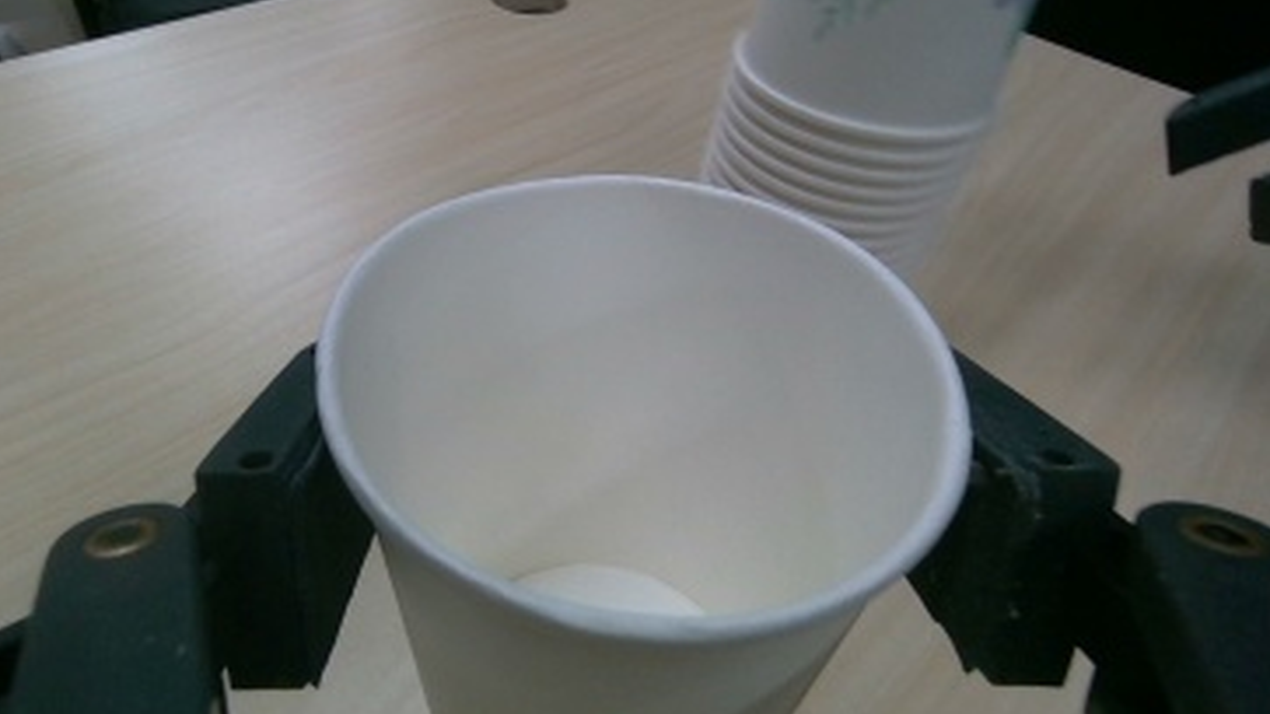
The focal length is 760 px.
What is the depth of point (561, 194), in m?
0.10
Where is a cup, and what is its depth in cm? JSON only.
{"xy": [645, 383], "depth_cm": 10.9}
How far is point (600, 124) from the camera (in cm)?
37.6
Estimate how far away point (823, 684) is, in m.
0.19
